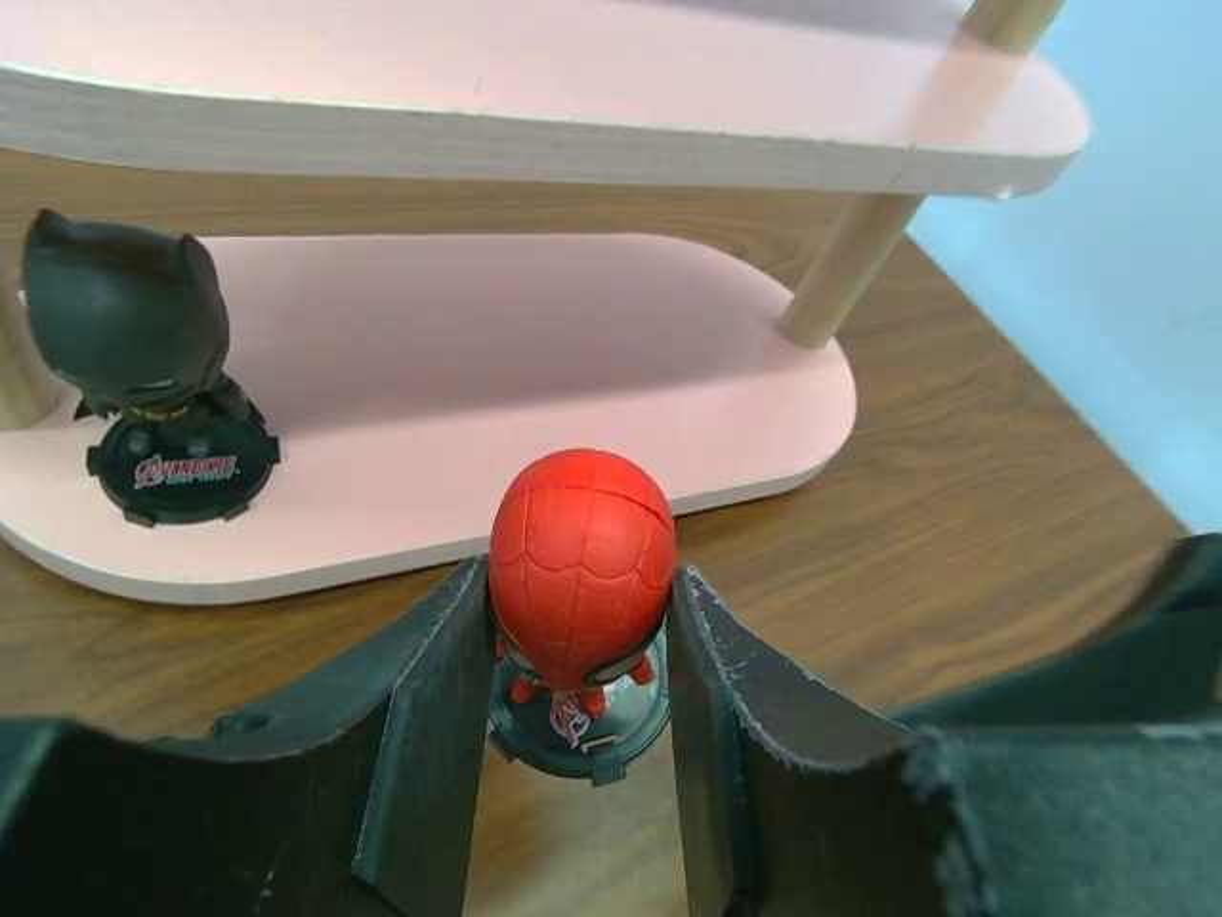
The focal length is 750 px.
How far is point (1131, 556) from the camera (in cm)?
43.2
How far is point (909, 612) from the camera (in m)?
0.355
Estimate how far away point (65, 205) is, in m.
0.358
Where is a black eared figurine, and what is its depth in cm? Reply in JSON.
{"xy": [128, 316], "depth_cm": 18.5}
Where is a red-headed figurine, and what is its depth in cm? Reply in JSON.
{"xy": [583, 553], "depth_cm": 12.1}
